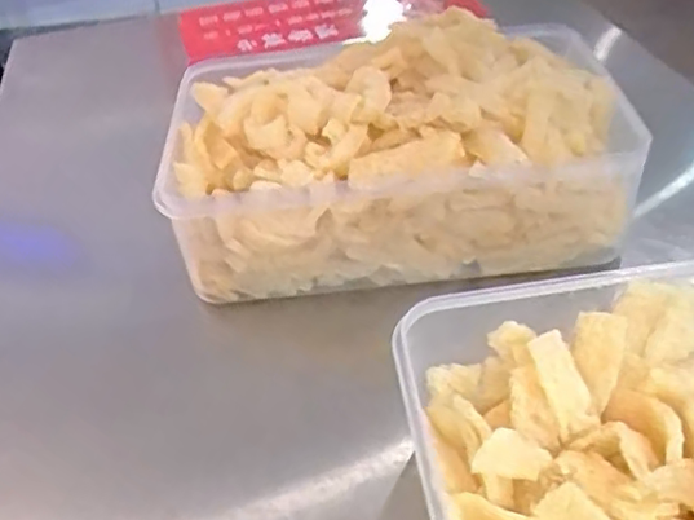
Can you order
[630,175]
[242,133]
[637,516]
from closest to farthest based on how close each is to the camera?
[637,516]
[630,175]
[242,133]

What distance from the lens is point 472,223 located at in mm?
567

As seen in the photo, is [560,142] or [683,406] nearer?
[683,406]

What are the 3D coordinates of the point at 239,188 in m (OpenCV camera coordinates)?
(-0.081, -0.054, 0.592)

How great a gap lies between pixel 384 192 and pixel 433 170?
38 millimetres

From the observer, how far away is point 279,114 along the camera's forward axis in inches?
23.83

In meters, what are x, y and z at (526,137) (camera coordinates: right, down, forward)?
(0.133, -0.091, 0.579)

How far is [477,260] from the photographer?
1.946 feet

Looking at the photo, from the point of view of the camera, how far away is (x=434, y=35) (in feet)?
2.07

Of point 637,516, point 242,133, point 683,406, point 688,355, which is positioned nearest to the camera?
point 637,516

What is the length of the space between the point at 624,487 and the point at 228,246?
0.32 m

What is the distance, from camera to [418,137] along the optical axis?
0.56 m

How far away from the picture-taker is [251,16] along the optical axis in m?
1.06

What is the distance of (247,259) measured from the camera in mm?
580

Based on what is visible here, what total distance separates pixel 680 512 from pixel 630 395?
7.3 centimetres

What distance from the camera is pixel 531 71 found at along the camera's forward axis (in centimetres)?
59.5

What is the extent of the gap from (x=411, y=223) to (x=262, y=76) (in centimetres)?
18.1

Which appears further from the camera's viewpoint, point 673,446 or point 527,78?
point 527,78

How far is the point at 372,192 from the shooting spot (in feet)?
1.78

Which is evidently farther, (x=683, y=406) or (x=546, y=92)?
(x=546, y=92)

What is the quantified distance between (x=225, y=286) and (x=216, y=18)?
0.59 metres

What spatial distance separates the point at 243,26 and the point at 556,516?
2.723 ft

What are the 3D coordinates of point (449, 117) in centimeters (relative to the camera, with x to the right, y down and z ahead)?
(7.4, -10.4, 56.9)
